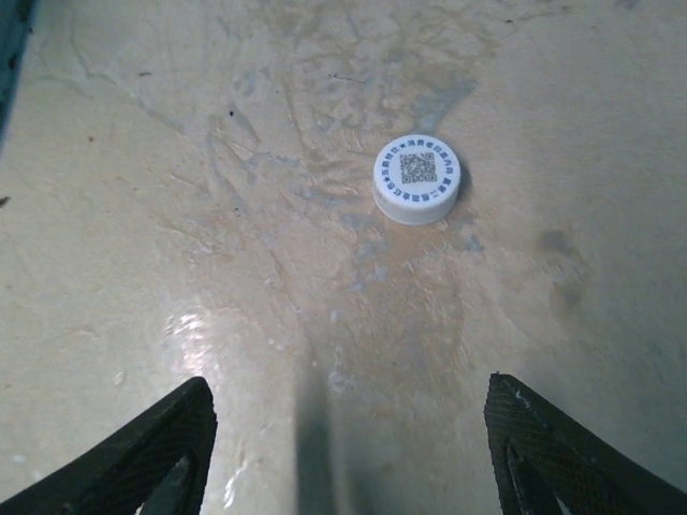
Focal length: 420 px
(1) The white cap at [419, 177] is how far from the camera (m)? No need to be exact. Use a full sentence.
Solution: The camera is separated from the white cap at [419, 177] by 0.14 m.
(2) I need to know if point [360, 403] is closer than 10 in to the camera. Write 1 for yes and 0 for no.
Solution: 1
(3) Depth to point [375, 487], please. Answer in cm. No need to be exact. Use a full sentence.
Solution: The distance between the lens and point [375, 487] is 12 cm.
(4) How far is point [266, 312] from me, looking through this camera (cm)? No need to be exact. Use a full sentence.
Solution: Point [266, 312] sits 14 cm from the camera.
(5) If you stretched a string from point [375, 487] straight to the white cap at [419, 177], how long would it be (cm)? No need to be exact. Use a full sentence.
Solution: Taking depth into account, point [375, 487] and the white cap at [419, 177] are 10 cm apart.
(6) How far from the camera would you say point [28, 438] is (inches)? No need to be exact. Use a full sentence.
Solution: Along the camera's viewing axis, point [28, 438] is 5 in out.
